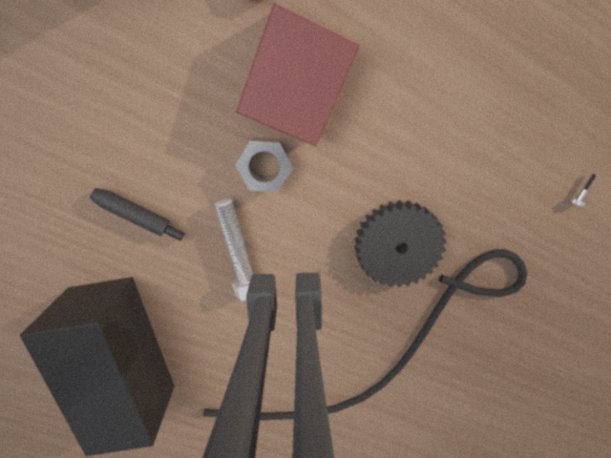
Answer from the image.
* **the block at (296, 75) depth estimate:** 17.3 cm.
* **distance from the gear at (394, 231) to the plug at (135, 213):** 14.3 cm.
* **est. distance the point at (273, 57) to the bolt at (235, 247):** 10.1 cm.
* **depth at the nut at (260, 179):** 20.5 cm.
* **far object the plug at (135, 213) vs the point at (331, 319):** The point at (331, 319).
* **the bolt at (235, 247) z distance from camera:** 21.8 cm.
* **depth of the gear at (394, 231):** 21.9 cm.
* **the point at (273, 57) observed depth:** 16.9 cm.
